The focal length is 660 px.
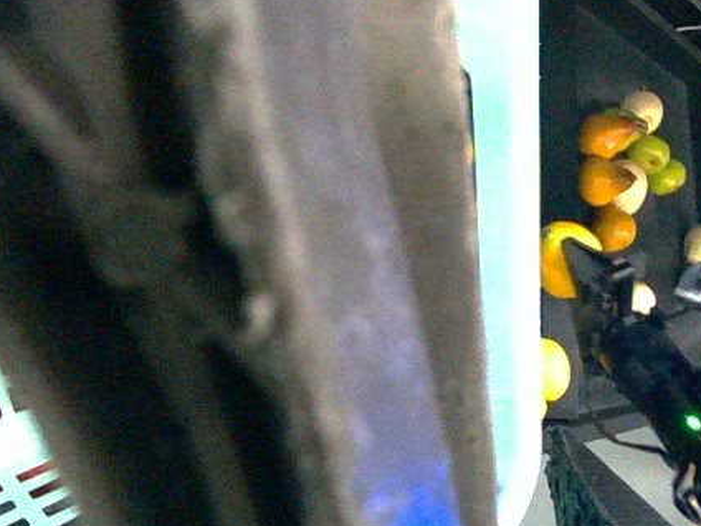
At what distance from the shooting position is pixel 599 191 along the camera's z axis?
95.1cm

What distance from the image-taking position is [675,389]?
419 millimetres

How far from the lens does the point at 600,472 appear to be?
0.268 ft

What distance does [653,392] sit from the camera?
42.7 centimetres

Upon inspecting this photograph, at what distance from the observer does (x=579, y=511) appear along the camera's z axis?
0.273ft

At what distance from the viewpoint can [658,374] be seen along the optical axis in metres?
0.43

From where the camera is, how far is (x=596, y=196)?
95.6 cm

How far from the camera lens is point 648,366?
0.44 m
